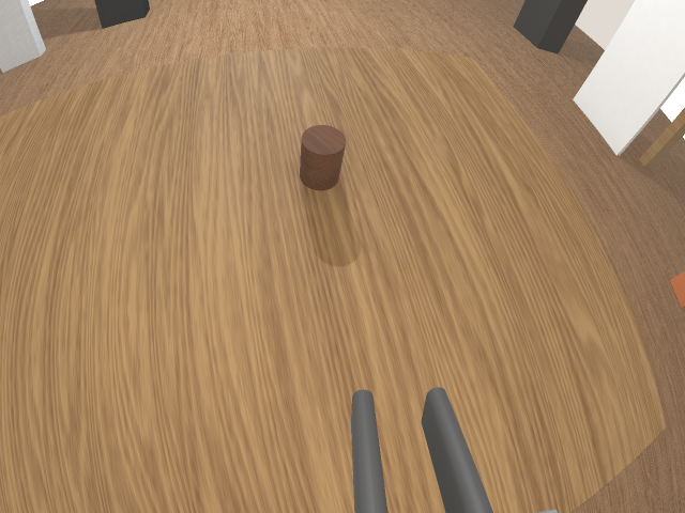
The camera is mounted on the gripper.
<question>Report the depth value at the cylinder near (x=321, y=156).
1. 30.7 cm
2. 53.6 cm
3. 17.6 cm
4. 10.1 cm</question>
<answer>1</answer>
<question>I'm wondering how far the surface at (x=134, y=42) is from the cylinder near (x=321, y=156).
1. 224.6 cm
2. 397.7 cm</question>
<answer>1</answer>
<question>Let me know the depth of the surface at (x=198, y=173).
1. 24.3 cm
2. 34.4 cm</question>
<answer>2</answer>
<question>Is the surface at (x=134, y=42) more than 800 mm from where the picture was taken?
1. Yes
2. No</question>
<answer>1</answer>
